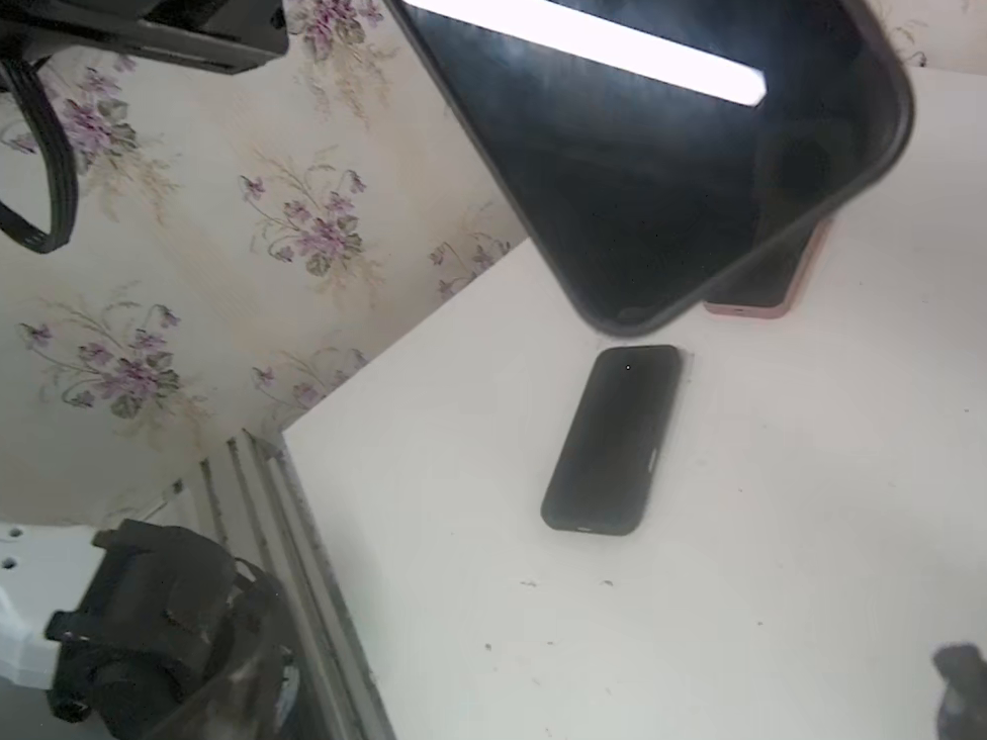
* **the black phone seen at <632, 16> along-axis distance ahead of gripper:** 78 mm.
* **the black phone seen at <632, 16> side-to-side offset from the fingertips:** Right by 6 mm.
* **hand-cam up/down offset from the gripper axis to the black phone seen at <632, 16>:** Up by 76 mm.
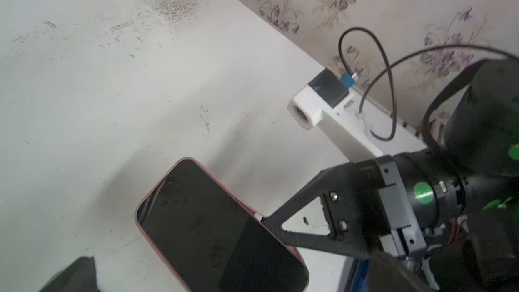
* **the pink phone case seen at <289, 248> along-axis distance ahead of gripper:** 93 mm.
* **the pink phone case side-to-side offset from the fingertips:** Right by 43 mm.
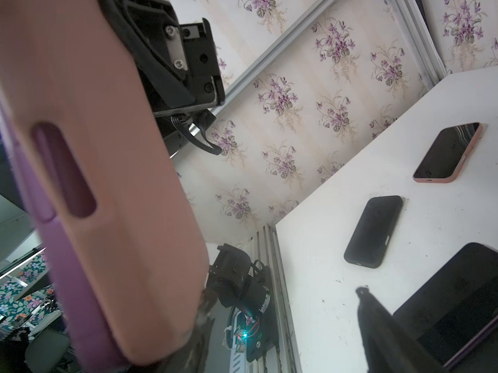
* **the purple phone seen at <482, 285> along-axis distance ahead of gripper:** 108 mm.
* **the purple phone seen at <482, 285> side-to-side offset from the fingertips:** Right by 230 mm.
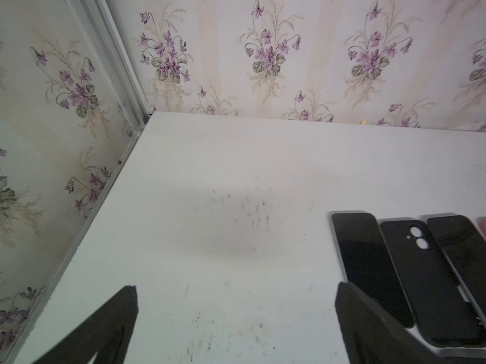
* **the black phone case seen at <448, 321> along-axis distance ahead of gripper:** 88 mm.
* **the black phone case seen at <448, 321> side-to-side offset from the fingertips:** Right by 258 mm.
